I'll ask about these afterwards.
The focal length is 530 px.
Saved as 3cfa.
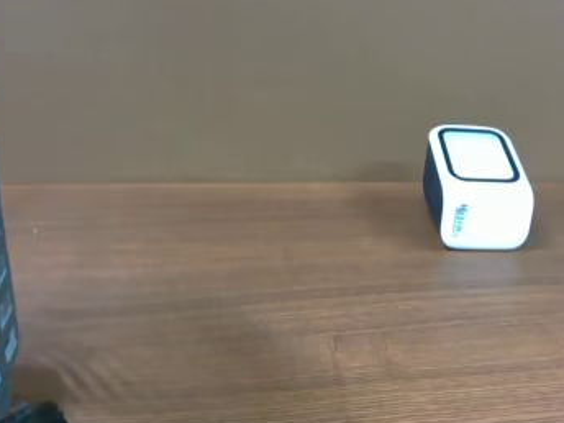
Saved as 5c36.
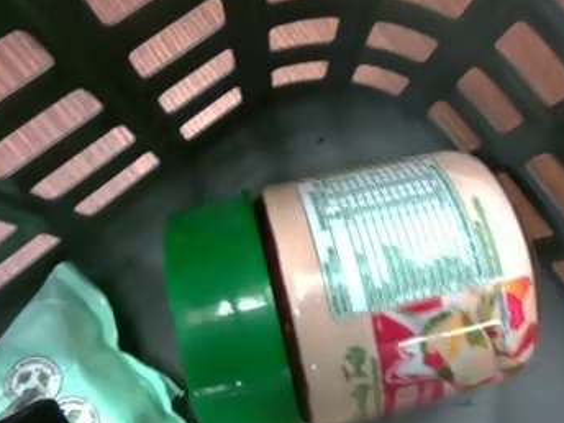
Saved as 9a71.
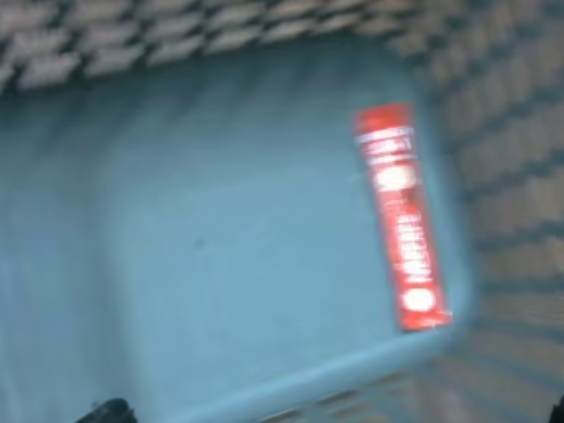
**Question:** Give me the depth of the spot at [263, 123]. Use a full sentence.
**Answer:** The spot at [263, 123] sits 36.2 cm from the camera.

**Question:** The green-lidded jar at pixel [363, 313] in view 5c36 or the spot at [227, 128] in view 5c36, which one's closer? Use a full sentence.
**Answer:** Of the green-lidded jar at pixel [363, 313] in view 5c36 and the spot at [227, 128] in view 5c36, the one nearer the lens is the green-lidded jar at pixel [363, 313] in view 5c36.

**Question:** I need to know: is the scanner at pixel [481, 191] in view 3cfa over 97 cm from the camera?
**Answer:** Nope

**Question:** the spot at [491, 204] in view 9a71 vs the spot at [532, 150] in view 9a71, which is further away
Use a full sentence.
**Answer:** Between the spot at [491, 204] in view 9a71 and the spot at [532, 150] in view 9a71, the one lying at greater depth is the spot at [491, 204] in view 9a71.

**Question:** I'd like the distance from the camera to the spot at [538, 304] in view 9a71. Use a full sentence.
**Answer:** From where the picture was taken, the spot at [538, 304] in view 9a71 is about 30.0 cm away.

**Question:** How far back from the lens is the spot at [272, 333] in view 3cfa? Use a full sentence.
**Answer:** The spot at [272, 333] in view 3cfa appears at a camera distance of 39.2 cm.

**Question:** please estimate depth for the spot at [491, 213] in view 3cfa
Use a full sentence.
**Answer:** The spot at [491, 213] in view 3cfa is at a depth of 48.2 cm.

